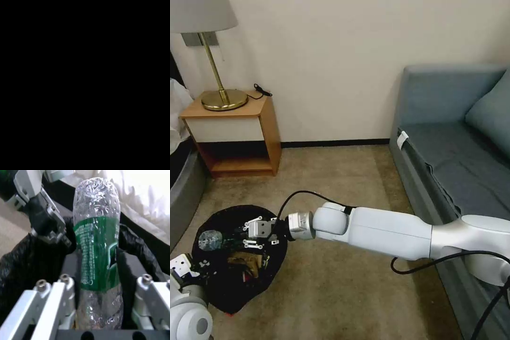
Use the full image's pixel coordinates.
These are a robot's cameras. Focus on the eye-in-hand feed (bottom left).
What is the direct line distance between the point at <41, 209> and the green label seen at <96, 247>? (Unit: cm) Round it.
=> 10cm.
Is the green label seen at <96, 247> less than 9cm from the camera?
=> No.
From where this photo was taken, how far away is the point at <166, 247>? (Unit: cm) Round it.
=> 63cm.
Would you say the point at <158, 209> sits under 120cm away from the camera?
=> Yes.
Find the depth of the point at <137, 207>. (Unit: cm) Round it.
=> 54cm.
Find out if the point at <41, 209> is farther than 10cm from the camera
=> Yes.
